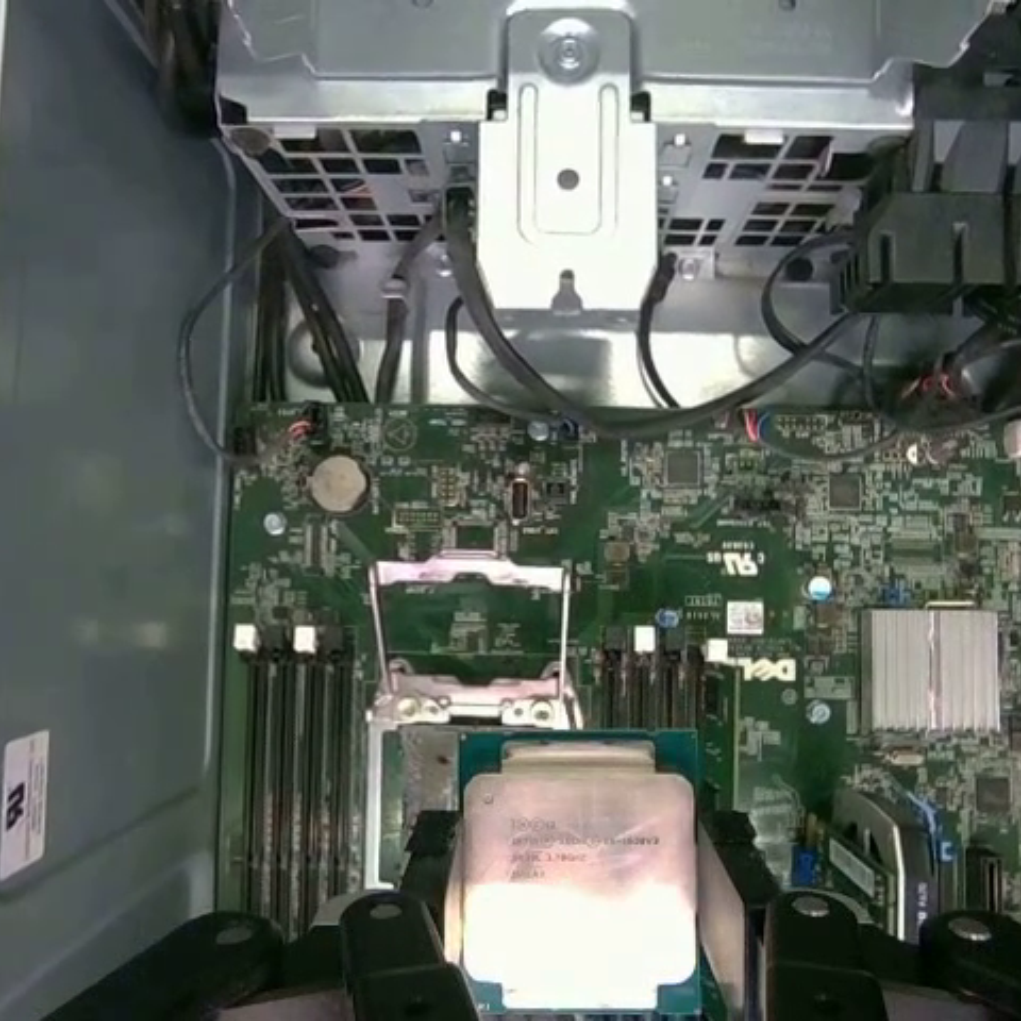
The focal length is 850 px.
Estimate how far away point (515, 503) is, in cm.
28.9
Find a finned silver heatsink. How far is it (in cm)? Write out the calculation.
Pixel: (930, 660)
Endpoints: (862, 670), (998, 670)
Size in the image = 998 - 862 = 136 px
True size: about 4.7 cm
Distance = focal length * true size / size in the image = 850 * 4.7 / 136 = 29.4 cm
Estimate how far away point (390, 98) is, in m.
0.231
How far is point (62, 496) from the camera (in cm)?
19.8
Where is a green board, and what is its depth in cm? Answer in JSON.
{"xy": [713, 532], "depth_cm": 30.1}
